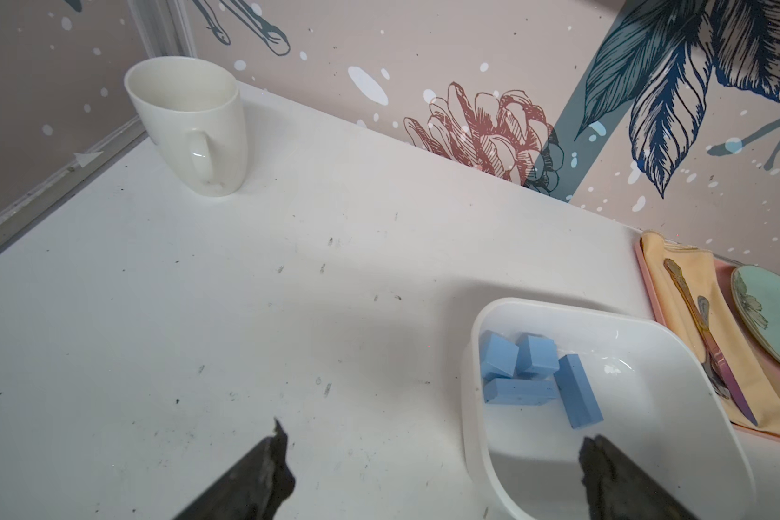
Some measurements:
1. Right or left — which way should the gripper go to back away from the blue bar block at (580,403)?
1. right 2. left
2
2. Which way — right or left — should the gripper move to back off from the blue cube at (496,350)?
1. left 2. right
1
